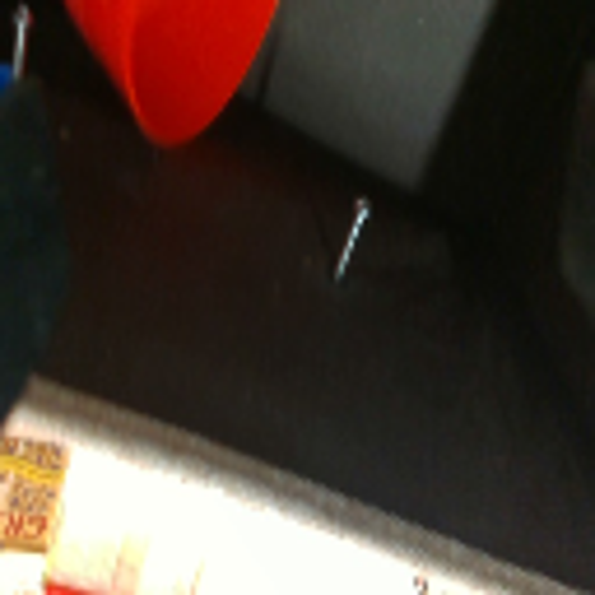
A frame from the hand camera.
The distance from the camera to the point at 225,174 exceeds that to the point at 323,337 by 3.8 cm.
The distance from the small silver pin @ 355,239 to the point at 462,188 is 12.5 cm.
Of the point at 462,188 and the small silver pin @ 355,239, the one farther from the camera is the point at 462,188.
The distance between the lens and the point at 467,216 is 32.8 cm.
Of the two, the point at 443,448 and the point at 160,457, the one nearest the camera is the point at 160,457.
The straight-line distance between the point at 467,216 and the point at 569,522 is 16.0 cm.
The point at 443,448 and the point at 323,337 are 4.8 cm apart.
